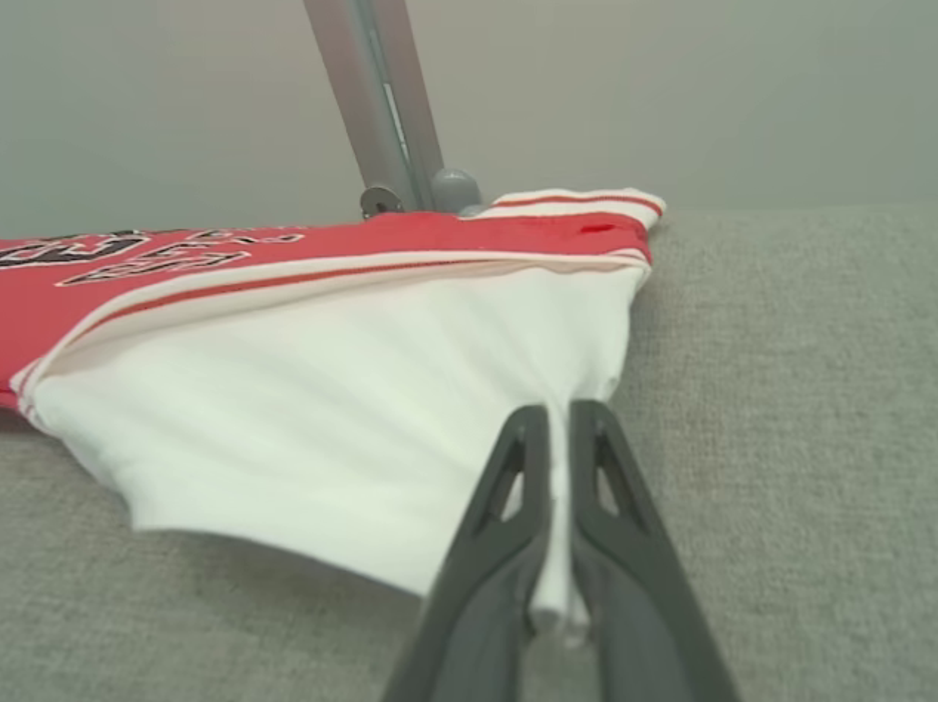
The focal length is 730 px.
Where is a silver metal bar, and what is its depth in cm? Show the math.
Location: (358, 31)
Opposite edges: (314, 38), (406, 10)
Size in the image = √((406 - 314)² + (38 - 10)²) = 96 px
True size ≈ 7.4 cm
Distance from the camera = focal length · true size / size in the image = 730 · 7.4 / 96 = 56.3 cm
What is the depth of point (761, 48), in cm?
49.5
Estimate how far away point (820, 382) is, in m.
0.206
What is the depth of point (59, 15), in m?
0.558
